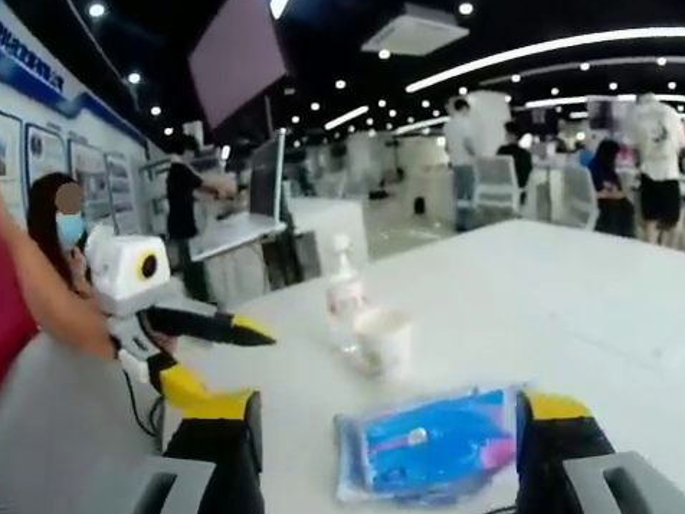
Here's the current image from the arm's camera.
camera-nearest of the paper cup near (384, 341) and the blue packet near (431, 442) ... the blue packet
est. distance the paper cup near (384, 341) to the blue packet near (431, 442) ... 133 millimetres
farther target (the surface at (511, 48), the surface at (194, 452)) ... the surface at (511, 48)
which farther the surface at (498, 13) or the surface at (438, 281) ... the surface at (498, 13)
camera range to the surface at (543, 172) ... 2905 millimetres
depth at the surface at (301, 177) ... 5140 millimetres
true distance the surface at (498, 13) to the surface at (543, 172) ... 2019 millimetres
the surface at (226, 77) depth value ... 777 millimetres
